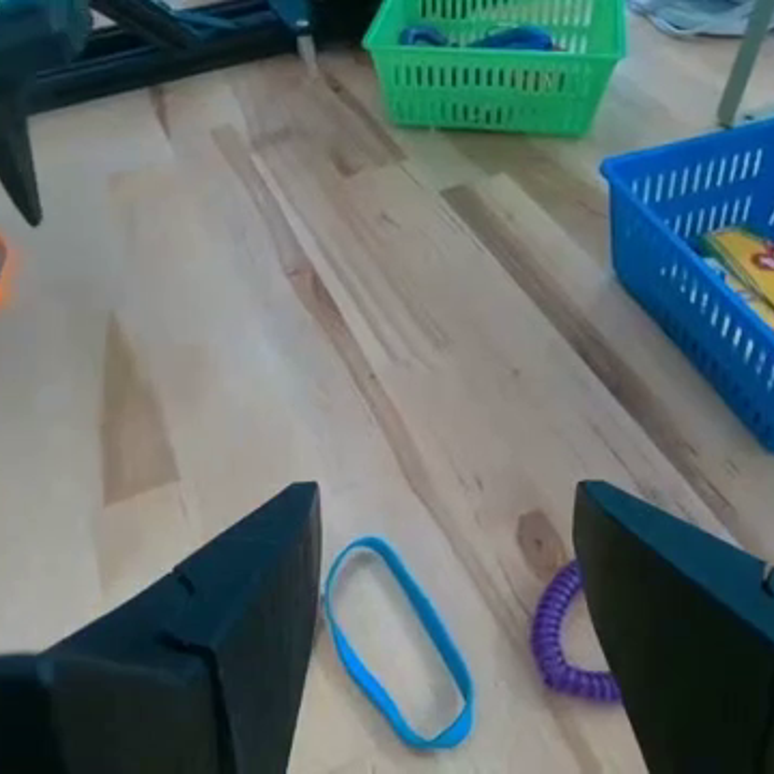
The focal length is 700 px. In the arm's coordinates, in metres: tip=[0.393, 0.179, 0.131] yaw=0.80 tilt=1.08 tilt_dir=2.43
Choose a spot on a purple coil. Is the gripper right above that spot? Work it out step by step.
Purple coil: at (575, 680)
Where the gripper would land: (481, 744)
Offset right in the picture ≈ 0.031 m
Offset up in the picture ≈ 0.016 m
Picture right, in the arm's axes = (cos(yaw), sin(yaw)) = (cos(0.80), sin(0.80)) = (0.697, 0.717)
Picture up, in the arm's axes = (-sin(yaw), cos(yaw)) = (-0.717, 0.697)
Move = offset right × picture right + offset up × picture up = 0.031 × (0.697, 0.717) + 0.016 × (-0.717, 0.697) = (0.010, 0.033) m
Goal = tip + move = (0.393, 0.179) + (0.010, 0.033) = (0.403, 0.212) m
Length of the move = √(0.010² + 0.033²) = 0.034 m
Lined up (within 0.02 m)? 0.034 ≥ 0.02, so no
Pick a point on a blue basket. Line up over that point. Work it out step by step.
Blue basket: at (764, 175)
Where the gripper would land: (481, 744)
Offset right in the picture ≈ 0.162 m
Offset up in the picture ≈ 0.251 m
Picture right, in the arm's axes = (cos(yaw), sin(yaw)) = (cos(0.80), sin(0.80)) = (0.697, 0.717)
Picture up, in the arm's axes = (-sin(yaw), cos(yaw)) = (-0.717, 0.697)
Move = offset right × picture right + offset up × picture up = 0.162 × (0.697, 0.717) + 0.251 × (-0.717, 0.697) = (-0.067, 0.291) m
Goal = tip + move = (0.393, 0.179) + (-0.067, 0.291) = (0.326, 0.470) m
Length of the move = √((-0.067)² + 0.291²) = 0.299 m
Lined up already (within 0.02 m)? 0.299 ≥ 0.02, so no
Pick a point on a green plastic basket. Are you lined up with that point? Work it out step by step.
Green plastic basket: at (454, 87)
Where the gripper would land: (481, 744)
Offset right in the picture ≈ 0.013 m (measured in the arm's xy plane; from this camera angle, the point appears left of the landing spot)
Offset up in the picture ≈ 0.358 m
Picture right, in the arm's axes = (cos(yaw), sin(yaw)) = (cos(0.80), sin(0.80)) = (0.697, 0.717)
Picture up, in the arm's axes = (-sin(yaw), cos(yaw)) = (-0.717, 0.697)
Move = offset right × picture right + offset up × picture up = 0.013 × (0.697, 0.717) + 0.358 × (-0.717, 0.697) = (-0.248, 0.259) m
Goal = tip + move = (0.393, 0.179) + (-0.248, 0.259) = (0.145, 0.438) m
Length of the move = √((-0.248)² + 0.259²) = 0.359 m
Lined up (within 0.02 m)? 0.359 ≥ 0.02, so no
